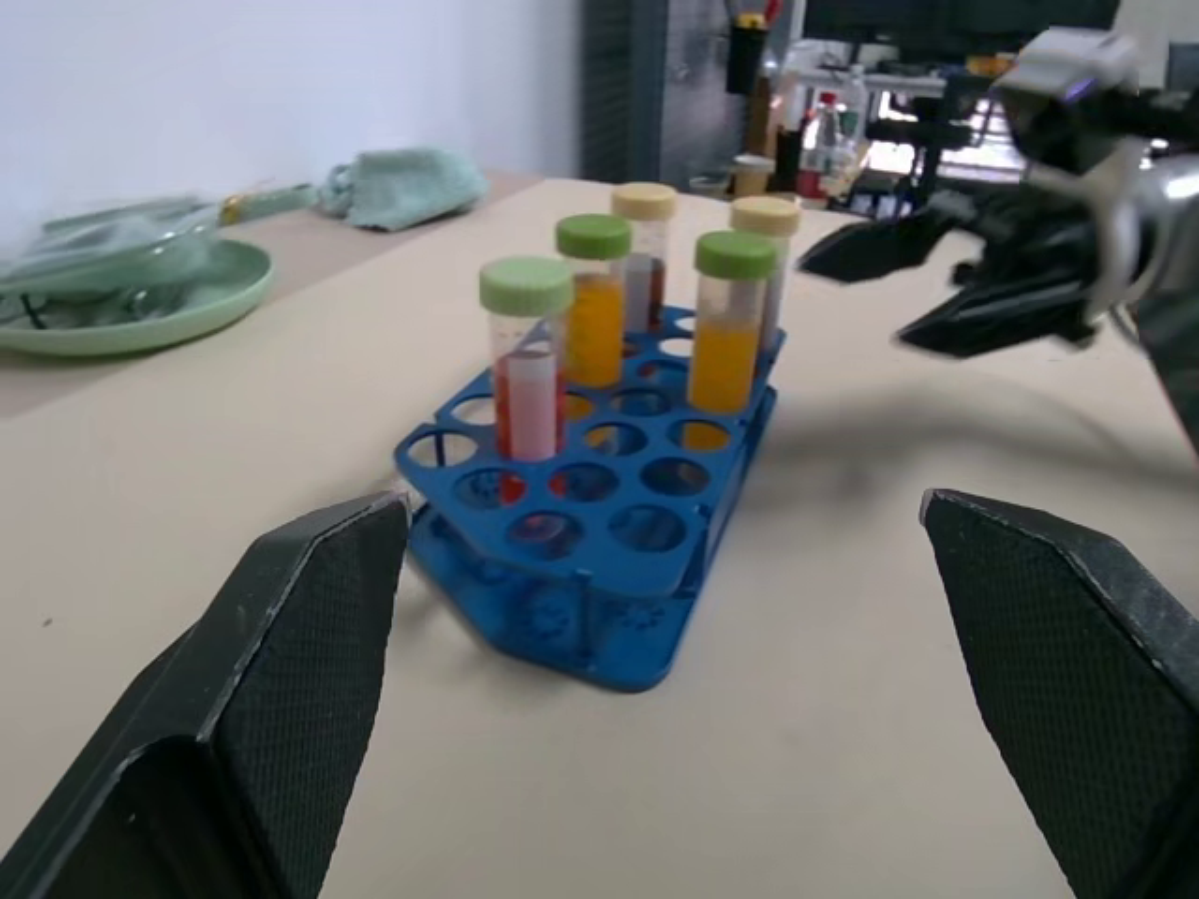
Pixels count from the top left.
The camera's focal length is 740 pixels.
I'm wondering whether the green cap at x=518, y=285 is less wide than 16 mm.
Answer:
No.
